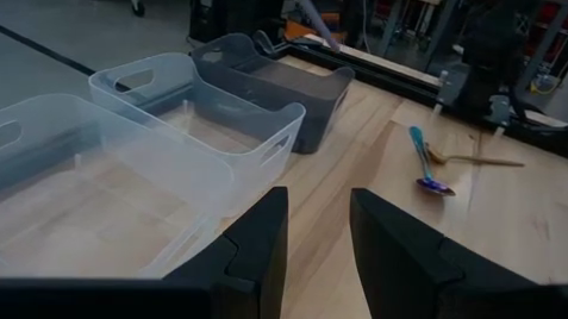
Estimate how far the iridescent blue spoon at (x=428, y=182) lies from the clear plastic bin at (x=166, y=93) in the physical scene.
Straight-line distance, the clear plastic bin at (x=166, y=93) to the iridescent blue spoon at (x=428, y=182): 0.339 metres.

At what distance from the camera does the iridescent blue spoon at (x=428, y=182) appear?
The scene depth at the iridescent blue spoon at (x=428, y=182) is 0.462 metres.

